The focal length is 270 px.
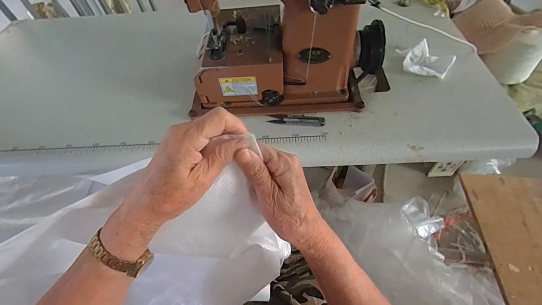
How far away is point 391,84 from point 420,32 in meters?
0.212

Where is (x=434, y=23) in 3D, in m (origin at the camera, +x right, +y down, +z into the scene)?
(0.396, -0.313, 0.638)

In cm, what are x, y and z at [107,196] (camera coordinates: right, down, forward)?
(-16.4, 4.4, 26.8)

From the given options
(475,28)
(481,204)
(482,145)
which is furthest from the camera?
(475,28)

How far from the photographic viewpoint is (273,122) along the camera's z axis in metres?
0.482

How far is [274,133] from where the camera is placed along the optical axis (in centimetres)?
46.9

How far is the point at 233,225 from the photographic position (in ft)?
0.974

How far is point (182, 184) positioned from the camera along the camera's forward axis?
229 mm

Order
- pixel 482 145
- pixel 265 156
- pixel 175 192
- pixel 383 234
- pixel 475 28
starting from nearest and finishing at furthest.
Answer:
1. pixel 175 192
2. pixel 265 156
3. pixel 482 145
4. pixel 383 234
5. pixel 475 28

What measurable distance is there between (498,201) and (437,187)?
1.984 ft

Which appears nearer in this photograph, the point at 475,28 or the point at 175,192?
the point at 175,192

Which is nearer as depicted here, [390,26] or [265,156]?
[265,156]

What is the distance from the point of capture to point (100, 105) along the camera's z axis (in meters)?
0.909

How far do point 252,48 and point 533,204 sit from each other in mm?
698

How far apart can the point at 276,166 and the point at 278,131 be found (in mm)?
217

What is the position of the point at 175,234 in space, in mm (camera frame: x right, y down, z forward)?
(-109, 94, 304)

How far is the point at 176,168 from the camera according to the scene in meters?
0.224

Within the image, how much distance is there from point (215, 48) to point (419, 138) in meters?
0.373

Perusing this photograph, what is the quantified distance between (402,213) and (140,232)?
0.693 m

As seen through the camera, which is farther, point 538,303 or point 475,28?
point 475,28

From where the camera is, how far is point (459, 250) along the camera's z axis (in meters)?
0.966

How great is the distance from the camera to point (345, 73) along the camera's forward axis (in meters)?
0.479

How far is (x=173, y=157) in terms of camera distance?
0.224 m
